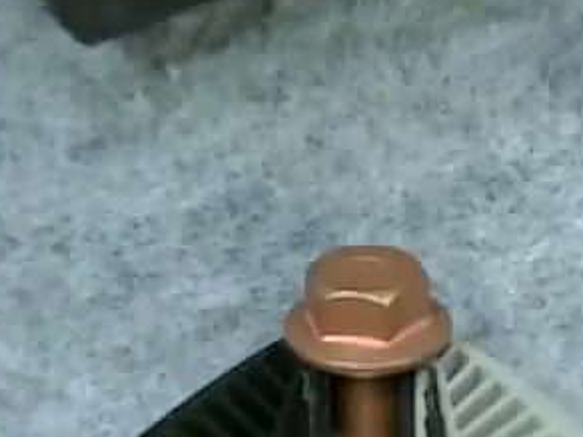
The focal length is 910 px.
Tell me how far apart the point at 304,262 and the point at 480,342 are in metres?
0.029

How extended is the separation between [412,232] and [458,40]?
0.091 feet

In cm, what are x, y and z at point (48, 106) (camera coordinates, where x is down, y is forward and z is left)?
(-1.5, 12.6, 3.3)

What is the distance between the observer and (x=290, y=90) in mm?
123

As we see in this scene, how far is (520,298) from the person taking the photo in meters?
0.129

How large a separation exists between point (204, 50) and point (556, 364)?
68 millimetres

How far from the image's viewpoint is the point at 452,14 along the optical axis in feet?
0.386

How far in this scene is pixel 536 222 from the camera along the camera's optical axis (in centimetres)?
12.6

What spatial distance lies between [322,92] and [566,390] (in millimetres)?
58

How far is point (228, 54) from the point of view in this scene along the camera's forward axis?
0.122 metres

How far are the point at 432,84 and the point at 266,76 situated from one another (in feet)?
0.073

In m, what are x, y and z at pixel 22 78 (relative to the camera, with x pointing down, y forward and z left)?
(-0.019, 0.125, 0.036)

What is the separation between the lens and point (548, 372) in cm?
13.3

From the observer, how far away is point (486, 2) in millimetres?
117

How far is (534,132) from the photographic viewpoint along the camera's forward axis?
0.399 ft

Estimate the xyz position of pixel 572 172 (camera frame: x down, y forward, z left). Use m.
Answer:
(-0.006, 0.123, -0.039)

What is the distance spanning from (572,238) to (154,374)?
64mm

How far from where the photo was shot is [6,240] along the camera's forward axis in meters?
0.133
